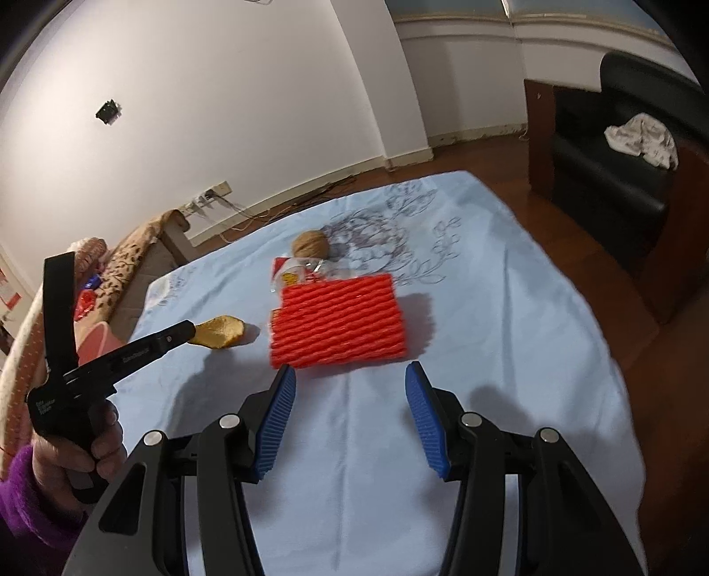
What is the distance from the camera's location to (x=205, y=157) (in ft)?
4.373

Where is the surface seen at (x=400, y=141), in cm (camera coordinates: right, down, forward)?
(28.1, -93.4, 139.1)

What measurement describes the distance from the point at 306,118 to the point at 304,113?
0.034m

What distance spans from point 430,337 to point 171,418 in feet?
0.821

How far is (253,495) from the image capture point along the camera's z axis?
0.142m

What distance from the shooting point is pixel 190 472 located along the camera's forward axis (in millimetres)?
61

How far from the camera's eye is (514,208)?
100.3cm

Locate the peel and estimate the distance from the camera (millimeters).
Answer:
(221, 331), 243 millimeters

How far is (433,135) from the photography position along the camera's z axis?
5.082 ft

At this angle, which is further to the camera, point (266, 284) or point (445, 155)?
point (445, 155)

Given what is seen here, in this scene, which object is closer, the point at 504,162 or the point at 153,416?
the point at 153,416

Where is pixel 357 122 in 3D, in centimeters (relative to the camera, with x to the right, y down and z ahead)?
(2.9, -105.6, 136.6)

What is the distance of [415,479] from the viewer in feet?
0.414

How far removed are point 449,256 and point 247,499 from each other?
0.825ft

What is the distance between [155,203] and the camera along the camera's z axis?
4.722 ft

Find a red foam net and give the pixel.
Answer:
[338, 321]

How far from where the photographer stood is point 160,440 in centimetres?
6.0

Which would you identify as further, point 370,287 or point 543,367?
point 370,287

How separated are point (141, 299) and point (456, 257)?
2.766 ft
